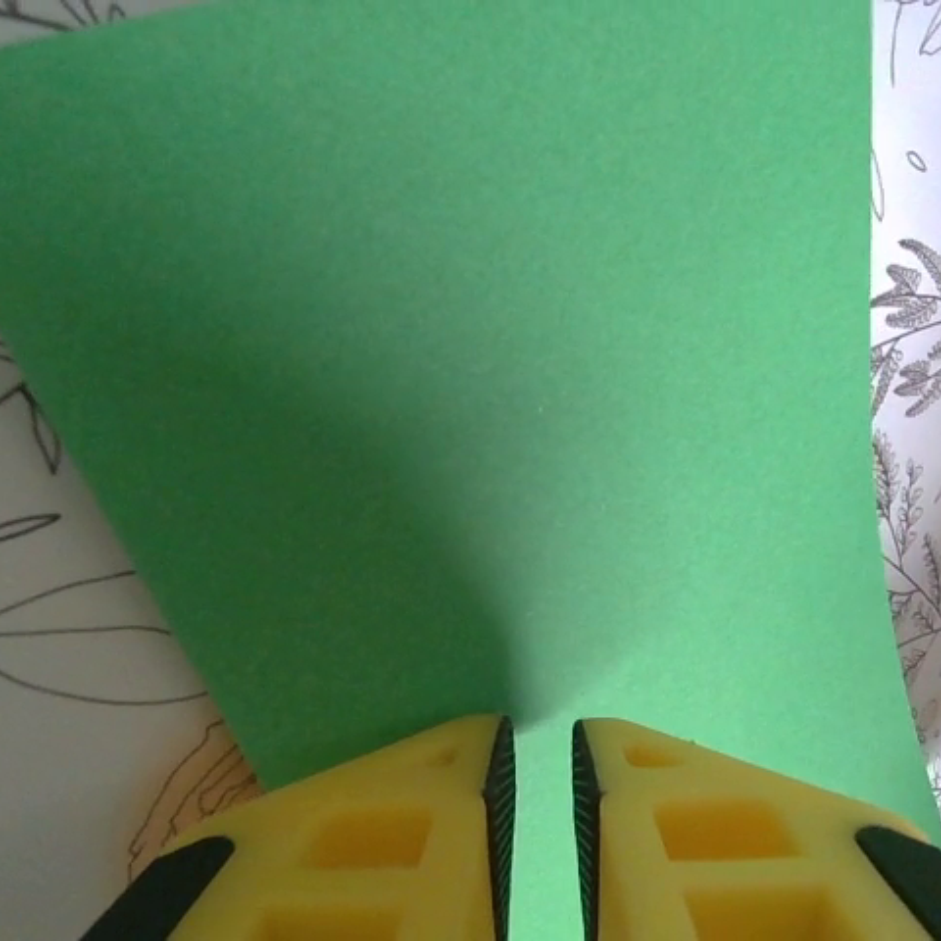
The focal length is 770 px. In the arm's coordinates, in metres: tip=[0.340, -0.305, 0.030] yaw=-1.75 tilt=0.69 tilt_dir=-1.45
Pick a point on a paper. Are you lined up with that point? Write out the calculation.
Paper: at (485, 353)
Going straight down, the gripper lands at: (503, 719)
Gap right in the image ≈ -0.002 m
Gap up in the image ≈ 0.048 m
Image right, in the arm's axes = (cos(yaw), sin(yaw)) = (cos(-1.75), sin(-1.75)) = (-0.178, -0.984)
Image up, in the arm's axes = (-sin(yaw), cos(yaw)) = (0.984, -0.178)
Move = gap right × image right + gap up × image up = -0.002 × (-0.178, -0.984) + 0.048 × (0.984, -0.178) = (0.048, -0.007) m
New position = tip + move = (0.340, -0.305) + (0.048, -0.007) = (0.388, -0.312) m
Distance to move = √(0.048² + (-0.007)²) = 0.049 m
Lined up (within 0.02 m)? 0.049 ≥ 0.02, so no
